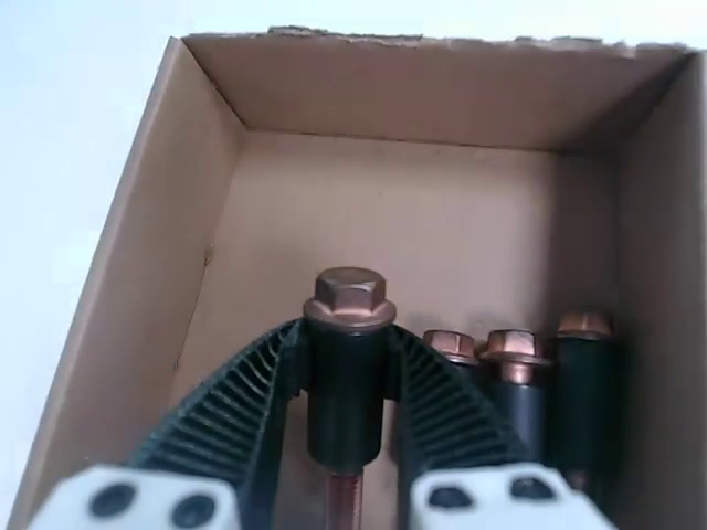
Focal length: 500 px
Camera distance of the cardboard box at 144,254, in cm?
About 15.5 cm
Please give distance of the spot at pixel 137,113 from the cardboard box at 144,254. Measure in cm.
About 10.2 cm
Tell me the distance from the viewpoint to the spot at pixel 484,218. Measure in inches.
About 7.0 in
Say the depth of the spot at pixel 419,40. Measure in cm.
About 14.5 cm
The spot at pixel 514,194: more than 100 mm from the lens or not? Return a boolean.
True
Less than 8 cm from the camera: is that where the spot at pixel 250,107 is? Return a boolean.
False
